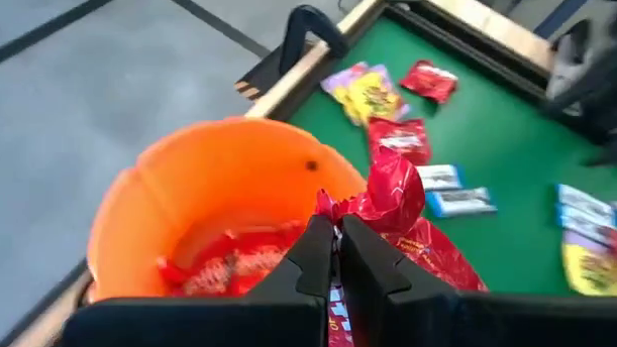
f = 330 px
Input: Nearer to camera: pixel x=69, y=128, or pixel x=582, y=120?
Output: pixel x=582, y=120
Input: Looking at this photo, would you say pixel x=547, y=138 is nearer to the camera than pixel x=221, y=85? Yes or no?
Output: yes
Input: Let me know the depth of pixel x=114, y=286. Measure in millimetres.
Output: 178 millimetres
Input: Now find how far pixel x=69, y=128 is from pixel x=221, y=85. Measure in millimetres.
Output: 616 millimetres
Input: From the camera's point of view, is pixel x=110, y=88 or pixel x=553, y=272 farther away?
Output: pixel x=110, y=88
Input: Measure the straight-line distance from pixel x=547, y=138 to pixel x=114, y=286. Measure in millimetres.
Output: 559 millimetres
